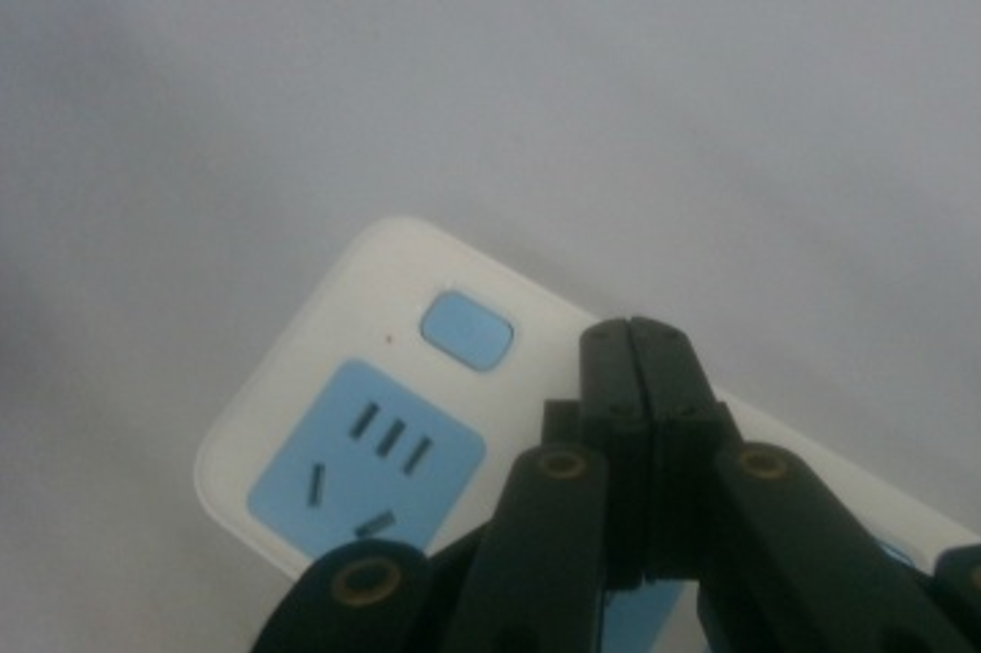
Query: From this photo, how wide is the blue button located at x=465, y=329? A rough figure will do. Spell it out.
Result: Eleven millimetres
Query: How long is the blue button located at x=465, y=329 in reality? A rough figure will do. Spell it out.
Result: Seventeen millimetres
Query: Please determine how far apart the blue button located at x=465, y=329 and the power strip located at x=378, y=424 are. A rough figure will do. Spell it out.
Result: Twenty-five millimetres
